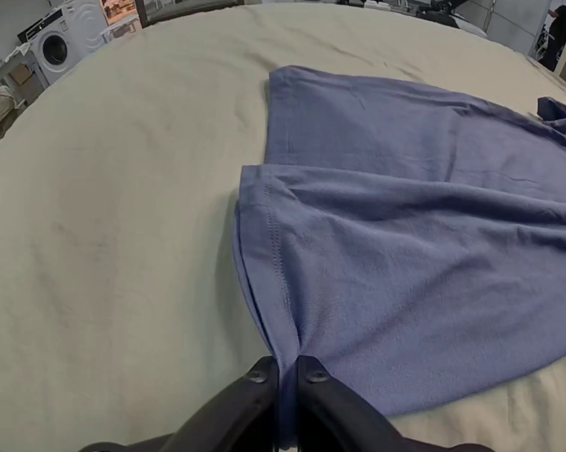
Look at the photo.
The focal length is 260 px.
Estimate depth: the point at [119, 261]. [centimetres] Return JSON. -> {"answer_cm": 16.5}
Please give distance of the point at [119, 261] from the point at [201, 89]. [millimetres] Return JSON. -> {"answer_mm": 233}
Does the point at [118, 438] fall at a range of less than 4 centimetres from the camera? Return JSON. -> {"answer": false}
